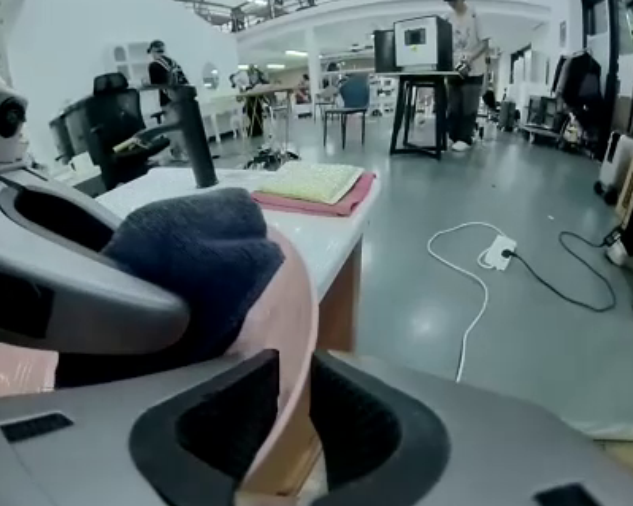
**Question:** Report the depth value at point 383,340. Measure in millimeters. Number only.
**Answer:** 677

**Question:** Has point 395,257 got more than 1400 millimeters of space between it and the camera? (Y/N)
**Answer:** N.

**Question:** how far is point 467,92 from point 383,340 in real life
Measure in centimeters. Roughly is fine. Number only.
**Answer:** 256

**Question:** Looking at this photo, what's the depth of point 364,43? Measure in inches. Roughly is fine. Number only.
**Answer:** 153

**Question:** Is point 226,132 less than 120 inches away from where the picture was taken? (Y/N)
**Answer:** N.

